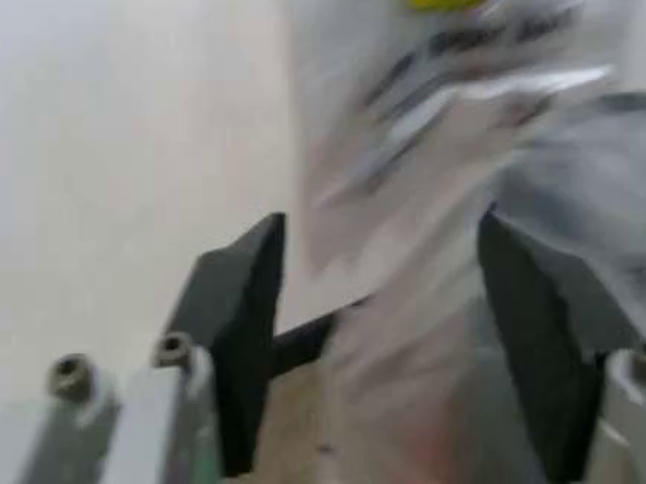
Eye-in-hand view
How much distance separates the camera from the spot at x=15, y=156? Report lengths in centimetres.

Around 37.8 cm.

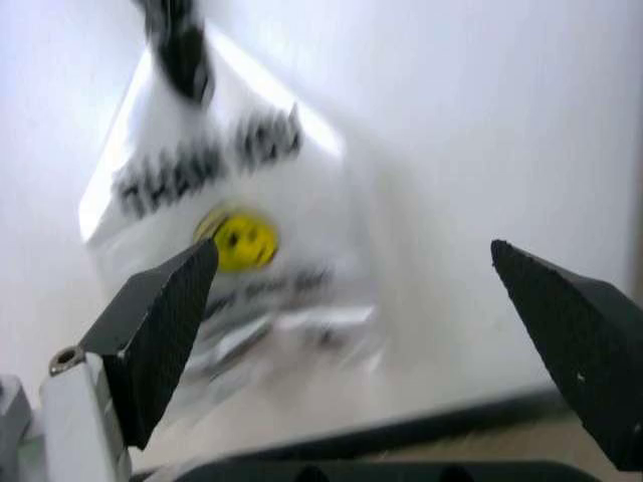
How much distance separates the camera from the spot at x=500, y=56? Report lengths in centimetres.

Around 37.1 cm.

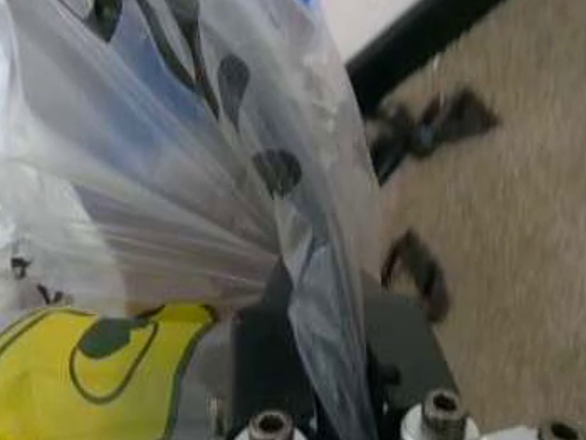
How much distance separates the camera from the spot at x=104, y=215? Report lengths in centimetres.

Around 15.9 cm.

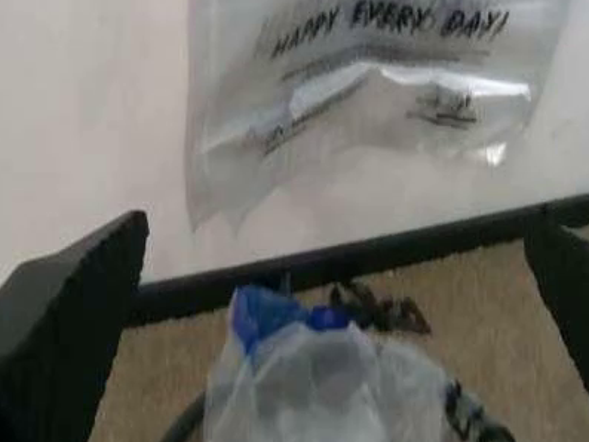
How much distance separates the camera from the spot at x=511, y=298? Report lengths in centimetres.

Around 66.6 cm.

